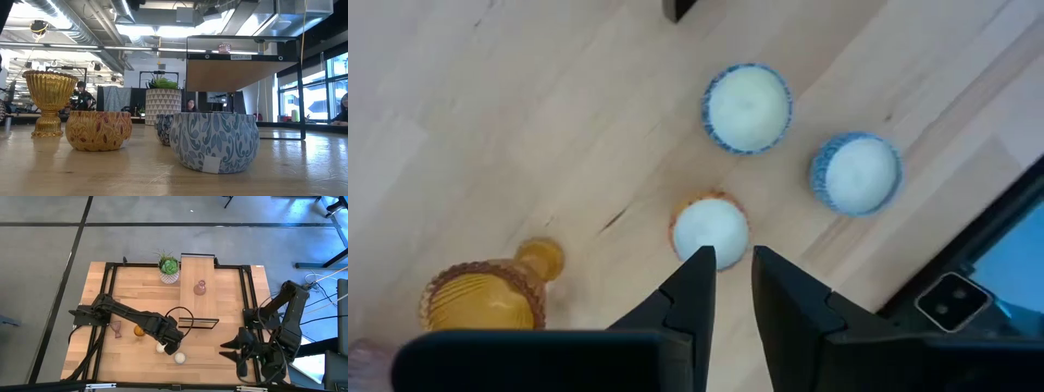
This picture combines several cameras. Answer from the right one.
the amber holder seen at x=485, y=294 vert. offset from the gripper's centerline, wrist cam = 6.1 cm down
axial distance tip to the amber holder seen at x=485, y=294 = 6.9 cm
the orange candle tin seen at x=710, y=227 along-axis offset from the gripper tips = 13.3 cm
